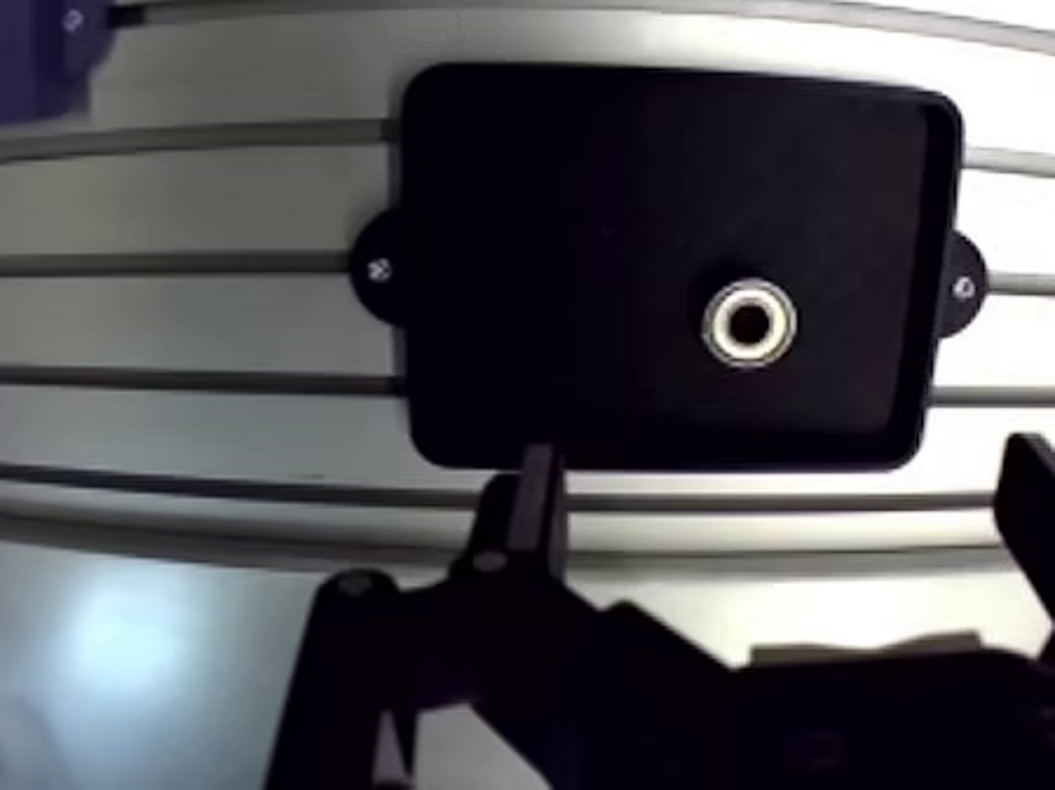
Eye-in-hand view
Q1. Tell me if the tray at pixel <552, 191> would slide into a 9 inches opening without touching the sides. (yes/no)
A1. yes

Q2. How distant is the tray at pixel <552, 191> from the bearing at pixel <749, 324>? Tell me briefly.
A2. Best guess: 3.5 inches.

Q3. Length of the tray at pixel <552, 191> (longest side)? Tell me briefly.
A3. Somewhere around 8.7 inches.

